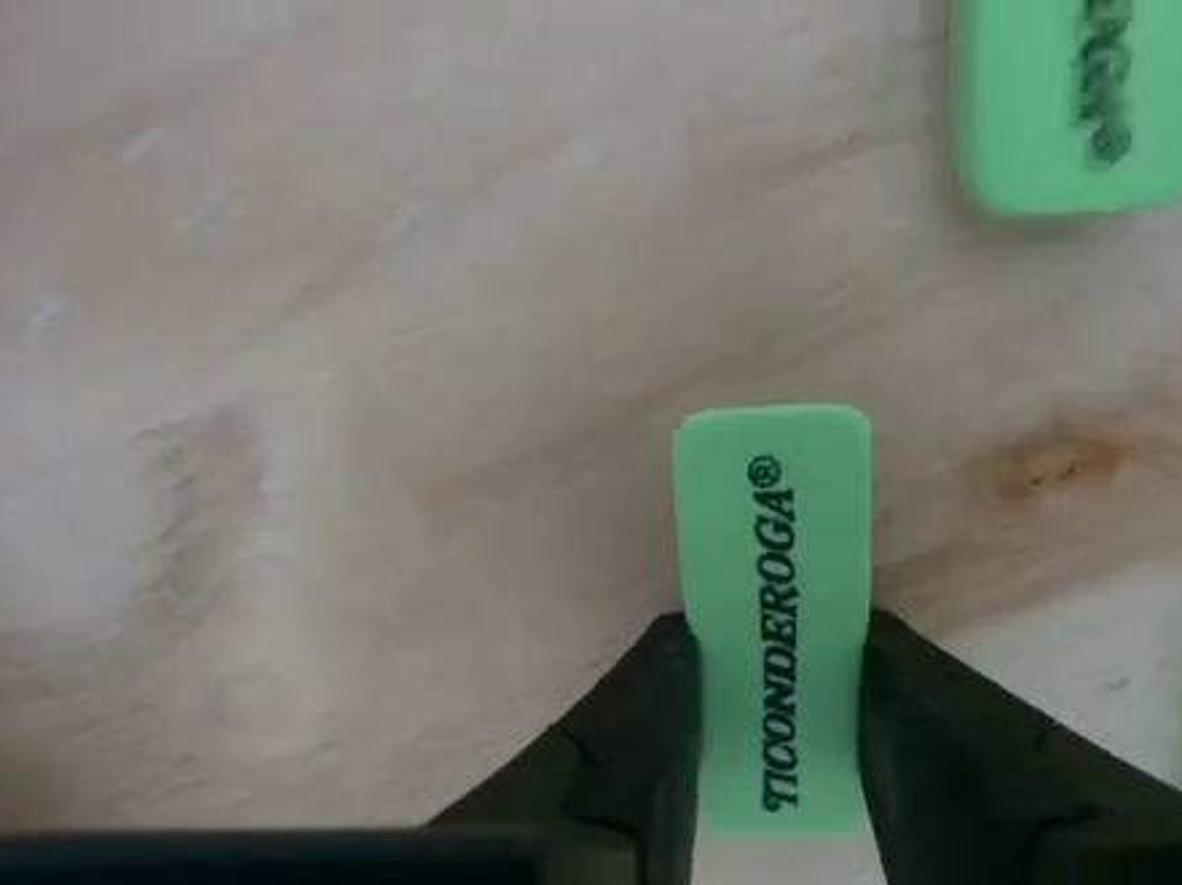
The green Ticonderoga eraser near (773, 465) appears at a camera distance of 9.3 centimetres.
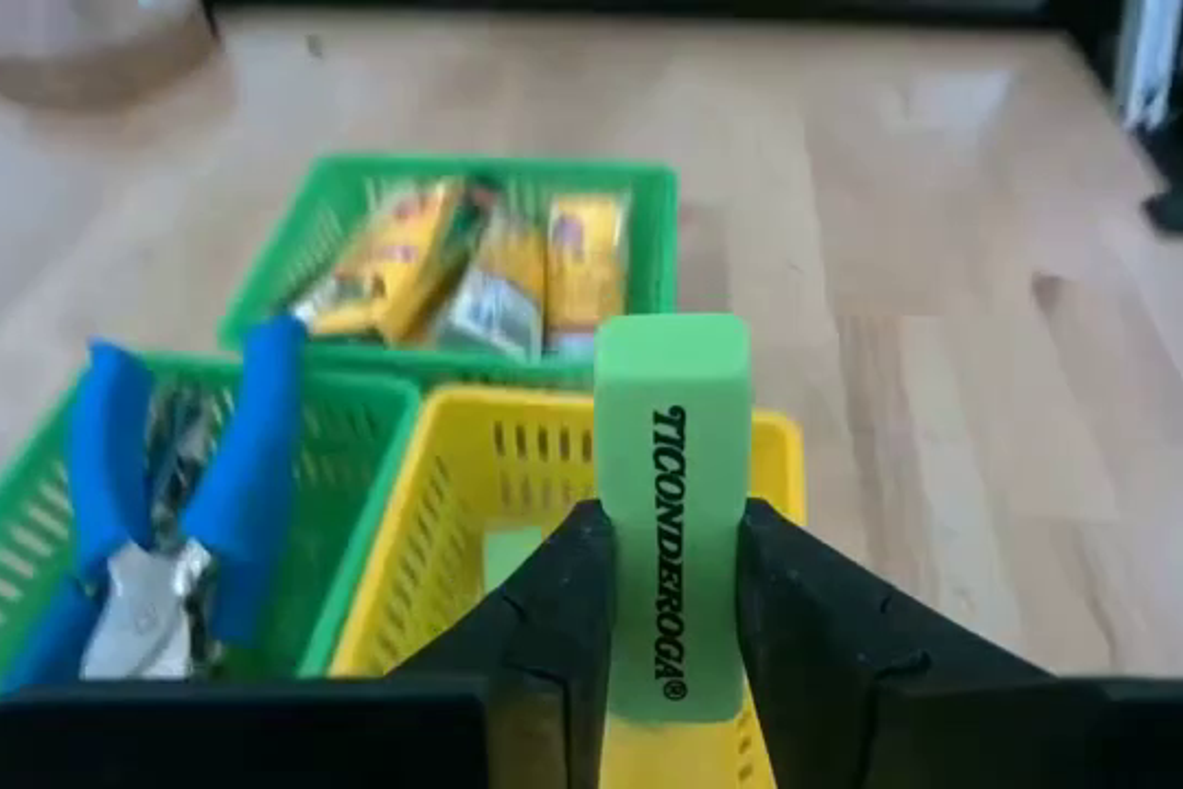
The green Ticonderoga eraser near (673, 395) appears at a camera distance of 9.1 centimetres.
